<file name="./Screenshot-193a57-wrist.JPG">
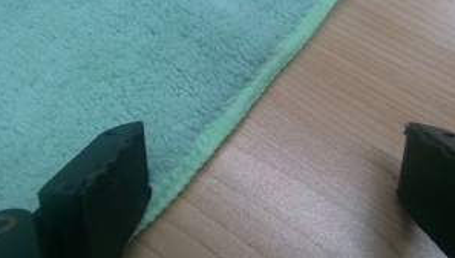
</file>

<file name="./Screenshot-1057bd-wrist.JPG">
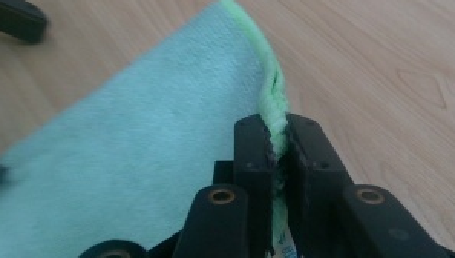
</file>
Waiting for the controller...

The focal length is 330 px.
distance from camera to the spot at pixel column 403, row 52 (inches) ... 7.2
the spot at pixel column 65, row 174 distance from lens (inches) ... 6.6
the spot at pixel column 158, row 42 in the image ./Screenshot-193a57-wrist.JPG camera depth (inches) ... 5.0
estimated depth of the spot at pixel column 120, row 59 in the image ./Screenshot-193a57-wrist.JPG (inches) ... 4.9
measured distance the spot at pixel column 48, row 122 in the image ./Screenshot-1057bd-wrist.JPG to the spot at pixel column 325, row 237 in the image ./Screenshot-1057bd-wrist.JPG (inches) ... 6.3
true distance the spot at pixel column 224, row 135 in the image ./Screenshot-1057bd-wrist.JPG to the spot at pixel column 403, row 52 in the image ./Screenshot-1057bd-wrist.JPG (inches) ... 4.4
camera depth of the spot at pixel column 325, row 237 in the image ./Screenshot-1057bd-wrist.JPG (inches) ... 3.1
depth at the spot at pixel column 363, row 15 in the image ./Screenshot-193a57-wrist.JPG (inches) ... 5.1
